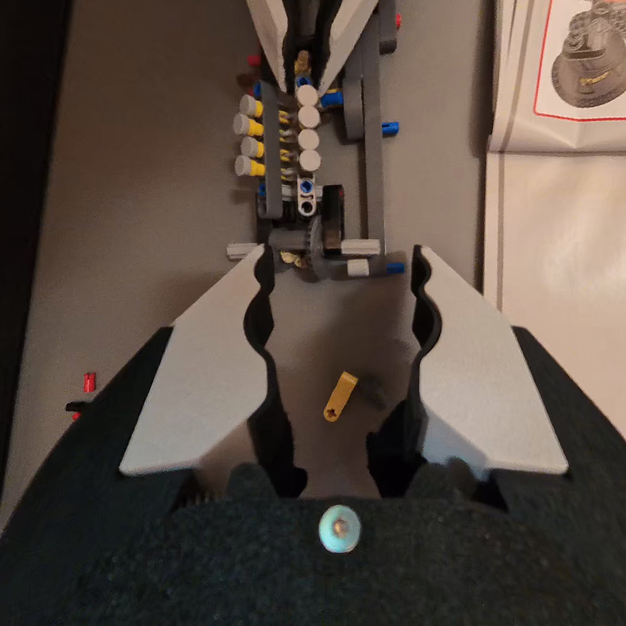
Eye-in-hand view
Depth of point (x=178, y=233) from the viewer? Reply in plain English.
The distance from the camera to point (x=178, y=233) comes out to 194 mm.
Identify the one closer to the camera: point (x=614, y=146) or point (x=116, y=366). Reply in plain English.
Weighing point (x=614, y=146) against point (x=116, y=366) for camera distance, the nearer is point (x=614, y=146).
Not the pixel distance, the real one: how far is point (x=215, y=205) from point (x=116, y=366)? Reply in plain English.
Point (x=215, y=205) and point (x=116, y=366) sit about 107 mm from each other.
